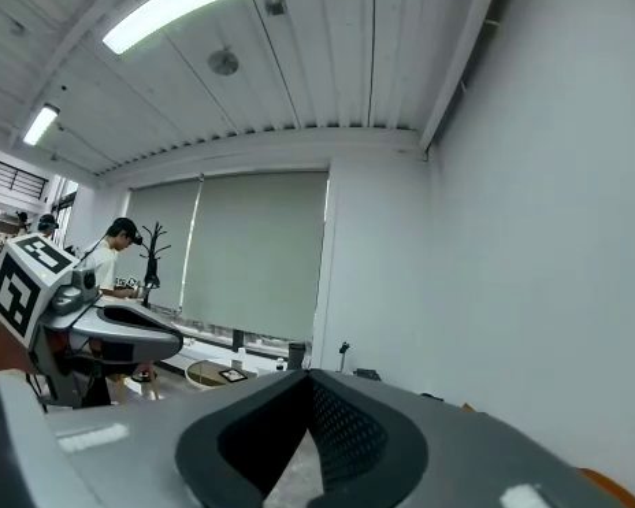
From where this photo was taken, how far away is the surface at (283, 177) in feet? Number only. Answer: 8.0
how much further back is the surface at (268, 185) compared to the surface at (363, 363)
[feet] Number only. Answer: 2.2
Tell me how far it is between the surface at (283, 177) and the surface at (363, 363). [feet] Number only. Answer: 7.3
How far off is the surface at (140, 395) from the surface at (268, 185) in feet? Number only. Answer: 9.6
